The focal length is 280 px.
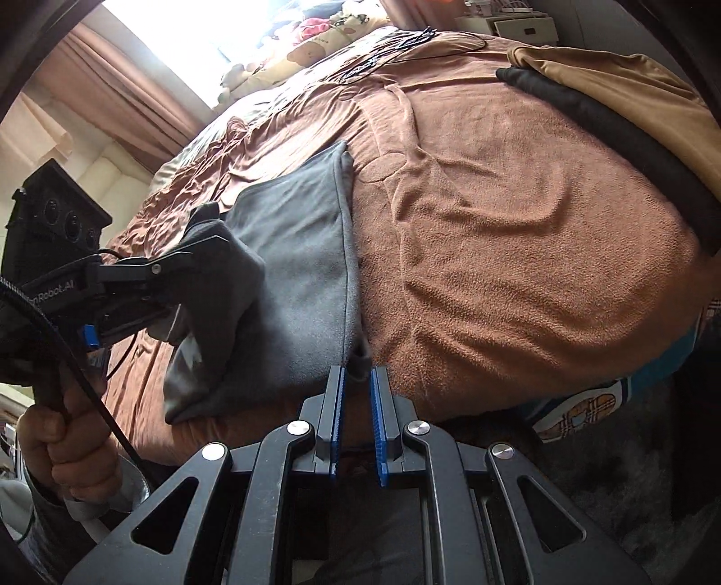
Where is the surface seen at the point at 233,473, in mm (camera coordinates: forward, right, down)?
(63, -35, 47)

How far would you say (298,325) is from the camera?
0.746ft

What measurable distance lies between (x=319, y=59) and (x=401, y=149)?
1490mm

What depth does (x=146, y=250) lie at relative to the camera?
78.2cm

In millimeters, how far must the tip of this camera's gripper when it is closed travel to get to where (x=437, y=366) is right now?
85

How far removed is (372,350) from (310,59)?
175.6 cm

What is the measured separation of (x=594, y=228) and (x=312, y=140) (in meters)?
0.521

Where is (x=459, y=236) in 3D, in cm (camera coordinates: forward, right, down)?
(23.5, 8.9, -5.8)

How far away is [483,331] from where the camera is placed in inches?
7.30

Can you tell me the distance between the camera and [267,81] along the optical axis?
125.4 centimetres

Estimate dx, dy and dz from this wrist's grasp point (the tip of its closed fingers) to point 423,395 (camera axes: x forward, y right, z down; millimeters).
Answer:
(63, 45, 29)

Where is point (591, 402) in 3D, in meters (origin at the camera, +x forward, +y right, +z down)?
(0.274, 0.319, 0.137)

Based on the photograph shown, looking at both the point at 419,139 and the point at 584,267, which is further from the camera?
the point at 419,139

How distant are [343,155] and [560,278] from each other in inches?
12.22

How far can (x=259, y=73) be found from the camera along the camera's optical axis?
3.959 feet

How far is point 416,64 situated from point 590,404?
712 millimetres

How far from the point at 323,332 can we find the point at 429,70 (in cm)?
58.3

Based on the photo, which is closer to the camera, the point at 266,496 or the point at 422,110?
the point at 266,496

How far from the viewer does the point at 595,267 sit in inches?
6.25

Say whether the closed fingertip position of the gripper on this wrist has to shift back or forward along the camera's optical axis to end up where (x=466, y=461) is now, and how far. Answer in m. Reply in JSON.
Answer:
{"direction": "back", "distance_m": 0.060}

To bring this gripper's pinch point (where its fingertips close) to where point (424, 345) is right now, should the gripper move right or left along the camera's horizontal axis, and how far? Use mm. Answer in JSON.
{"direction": "right", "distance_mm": 47}

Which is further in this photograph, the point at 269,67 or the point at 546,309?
the point at 269,67

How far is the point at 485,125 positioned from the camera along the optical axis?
28.5 cm

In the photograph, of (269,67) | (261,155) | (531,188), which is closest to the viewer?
(531,188)

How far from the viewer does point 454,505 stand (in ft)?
0.165

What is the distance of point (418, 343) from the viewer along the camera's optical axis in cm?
20.5

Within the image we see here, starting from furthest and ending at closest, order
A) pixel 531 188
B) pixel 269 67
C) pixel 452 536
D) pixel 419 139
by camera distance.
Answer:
1. pixel 269 67
2. pixel 419 139
3. pixel 531 188
4. pixel 452 536
